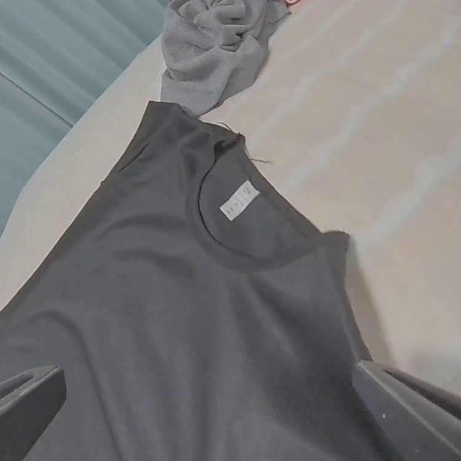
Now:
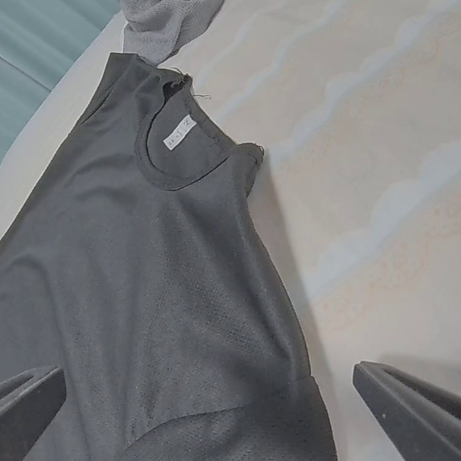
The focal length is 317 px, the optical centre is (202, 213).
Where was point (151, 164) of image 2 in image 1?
[209, 235]
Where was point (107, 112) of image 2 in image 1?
[145, 163]
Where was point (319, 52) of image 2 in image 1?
[398, 127]
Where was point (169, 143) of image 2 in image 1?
[228, 212]
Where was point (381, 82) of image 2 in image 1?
out of view
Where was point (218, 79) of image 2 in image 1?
[278, 143]
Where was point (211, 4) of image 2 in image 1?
[258, 56]
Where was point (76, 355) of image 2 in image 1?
[129, 441]
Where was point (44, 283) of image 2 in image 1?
[80, 347]
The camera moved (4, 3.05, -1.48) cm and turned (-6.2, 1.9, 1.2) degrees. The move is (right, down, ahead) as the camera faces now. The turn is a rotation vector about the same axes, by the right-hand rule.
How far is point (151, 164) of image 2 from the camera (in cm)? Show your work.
Match in image 1: (209, 235)
Lens distortion: small
Corrected for the turn = (209, 235) rotated by (6.2, -1.9, -1.2) degrees = (199, 201)
Parallax in x = 199 - 151 = 48 px
Pixels from centre = 199 - 202 = -3 px
Depth = (focal length × move right - pixels from centre × move ahead) / parallax = (317 × 4 - (-3) × (-1.48)) / 48 = (1268 - 4.44) / 48 = 1263.56 / 48 = 26.3 cm
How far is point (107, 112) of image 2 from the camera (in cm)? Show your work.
Match in image 1: (145, 163)
Lens distortion: too large to triangulate
Depth ≈ 40.6 cm
